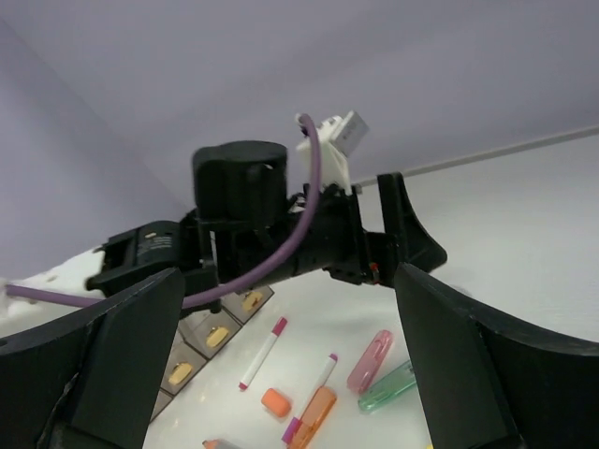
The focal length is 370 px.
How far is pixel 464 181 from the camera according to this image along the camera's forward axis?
603 millimetres

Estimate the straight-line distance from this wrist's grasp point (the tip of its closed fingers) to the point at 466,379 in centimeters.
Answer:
7.9

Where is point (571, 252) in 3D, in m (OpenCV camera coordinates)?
(0.317, 0.029, 0.429)

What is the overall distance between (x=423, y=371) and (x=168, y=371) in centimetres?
55.3

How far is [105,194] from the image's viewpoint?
34.83 inches

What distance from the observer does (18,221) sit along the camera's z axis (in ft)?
2.397

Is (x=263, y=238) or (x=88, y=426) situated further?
(x=263, y=238)

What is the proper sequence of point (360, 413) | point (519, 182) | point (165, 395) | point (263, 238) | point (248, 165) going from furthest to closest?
1. point (165, 395)
2. point (519, 182)
3. point (360, 413)
4. point (263, 238)
5. point (248, 165)

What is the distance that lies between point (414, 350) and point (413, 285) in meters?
0.022

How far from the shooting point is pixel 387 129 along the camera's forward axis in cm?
69.0

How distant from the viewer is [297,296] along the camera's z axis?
0.618 meters

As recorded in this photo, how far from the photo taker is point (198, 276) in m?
0.257

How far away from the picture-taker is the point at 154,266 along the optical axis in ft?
0.838

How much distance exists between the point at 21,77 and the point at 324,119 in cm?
64.8

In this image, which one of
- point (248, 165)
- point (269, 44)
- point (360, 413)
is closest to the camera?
point (248, 165)

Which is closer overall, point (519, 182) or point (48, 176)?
point (519, 182)

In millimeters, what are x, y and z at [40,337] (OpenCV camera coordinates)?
(-57, 24, 79)

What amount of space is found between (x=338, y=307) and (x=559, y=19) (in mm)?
495

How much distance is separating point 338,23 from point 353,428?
57.2 centimetres

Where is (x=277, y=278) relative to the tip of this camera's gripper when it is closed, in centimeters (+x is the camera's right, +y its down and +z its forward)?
(-1.4, 2.2, 15.2)

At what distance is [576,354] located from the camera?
0.058 meters

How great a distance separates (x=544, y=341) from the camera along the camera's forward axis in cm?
7.1

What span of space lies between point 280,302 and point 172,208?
1.821 ft

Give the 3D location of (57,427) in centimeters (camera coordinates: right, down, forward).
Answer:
(-4.9, 4.0, 7.3)

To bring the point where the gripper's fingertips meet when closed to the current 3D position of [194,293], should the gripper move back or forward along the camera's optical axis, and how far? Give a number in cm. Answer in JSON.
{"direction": "forward", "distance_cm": 11.2}

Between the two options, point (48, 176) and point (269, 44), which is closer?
point (269, 44)

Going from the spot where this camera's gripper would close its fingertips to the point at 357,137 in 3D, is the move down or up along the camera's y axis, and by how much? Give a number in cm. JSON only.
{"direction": "up", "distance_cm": 10.0}
